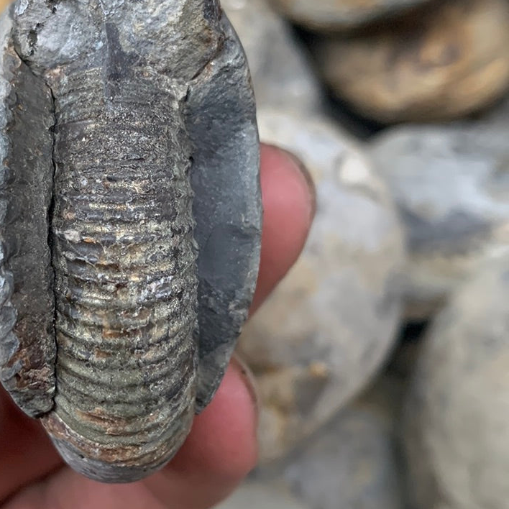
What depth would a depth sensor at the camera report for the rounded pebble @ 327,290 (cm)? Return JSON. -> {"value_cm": 24.5}
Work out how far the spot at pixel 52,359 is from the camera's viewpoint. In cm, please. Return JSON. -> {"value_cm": 16.7}
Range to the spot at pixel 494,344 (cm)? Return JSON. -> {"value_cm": 24.1}
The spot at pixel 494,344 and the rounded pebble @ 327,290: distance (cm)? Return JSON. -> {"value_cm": 3.6}
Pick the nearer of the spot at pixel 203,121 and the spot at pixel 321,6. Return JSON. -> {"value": "spot at pixel 203,121"}
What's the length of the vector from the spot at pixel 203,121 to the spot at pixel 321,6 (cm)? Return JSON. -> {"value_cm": 11.6}
